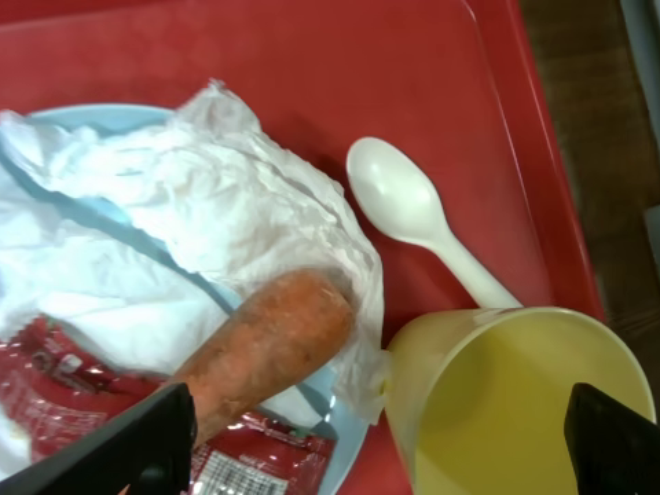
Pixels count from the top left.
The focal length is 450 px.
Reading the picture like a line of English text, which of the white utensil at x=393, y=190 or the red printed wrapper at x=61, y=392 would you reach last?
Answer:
the white utensil
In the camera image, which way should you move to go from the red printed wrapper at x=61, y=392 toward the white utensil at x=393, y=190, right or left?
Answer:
right
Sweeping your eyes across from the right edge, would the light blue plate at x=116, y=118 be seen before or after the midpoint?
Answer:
after
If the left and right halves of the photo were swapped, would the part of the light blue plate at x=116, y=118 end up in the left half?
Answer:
no
